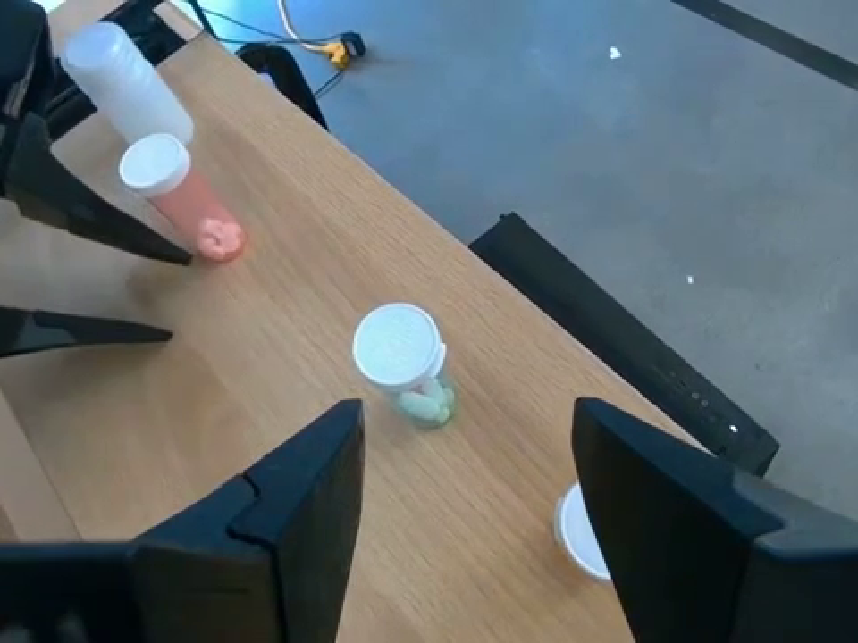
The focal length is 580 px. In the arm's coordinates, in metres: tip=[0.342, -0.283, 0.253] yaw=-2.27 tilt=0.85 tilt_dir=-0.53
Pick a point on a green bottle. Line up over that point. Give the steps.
Green bottle: at (406, 363)
Going straight down, the gripper lands at: (510, 513)
Error right in the picture: about -0.026 m
Error up in the picture: about 0.033 m
Picture right, in the arm's axes = (cos(yaw), sin(yaw)) = (cos(-2.27), sin(-2.27)) = (-0.644, -0.765)
Picture up, in the arm's axes = (-sin(yaw), cos(yaw)) = (0.765, -0.644)
Move = error right * picture right + error up * picture up = -0.026 * (-0.644, -0.765) + 0.033 * (0.765, -0.644) = (0.042, -0.001) m
Goal = tip + move = (0.342, -0.283) + (0.042, -0.001) = (0.384, -0.284) m
Distance to move = sqrt(0.042^2 + (-0.001)^2) = 0.042 m
Lined up before the move (within 0.02 m)? 0.042 >= 0.02, so no
